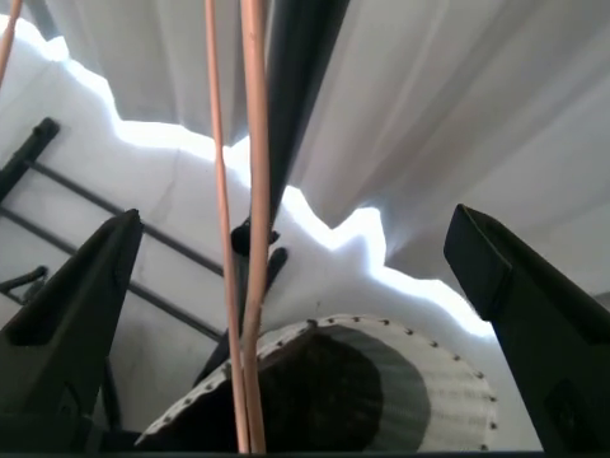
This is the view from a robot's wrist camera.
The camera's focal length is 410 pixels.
1. Depth reading at the spot at pixel column 376, row 102 in inches? Roughly is fine. Answer in a sentence.
In camera coordinates, the spot at pixel column 376, row 102 has a depth of 25 inches.
2. Guess how far the spot at pixel column 435, row 106 is from the lens. (in inches) Roughly is fine. Answer in a sentence.
From the lens, the spot at pixel column 435, row 106 is about 23 inches away.
3. How big is the depth gap between the spot at pixel column 80, row 131 and the spot at pixel column 413, row 200 in inches? Roughly is fine. Answer in a sentence.
The spot at pixel column 80, row 131 is more remote from the camera than the spot at pixel column 413, row 200 by 10 inches.
4. what is distance of the spot at pixel column 558, row 227 to the camera
(in inches) Roughly is fine. Answer in a sentence.
The depth of the spot at pixel column 558, row 227 is 26 inches.
5. Out of the spot at pixel column 493, row 22 and the spot at pixel column 389, row 387, which is closer in? Answer in a sentence.
Weighing the spot at pixel column 493, row 22 against the spot at pixel column 389, row 387 for camera distance, the nearer is the spot at pixel column 493, row 22.
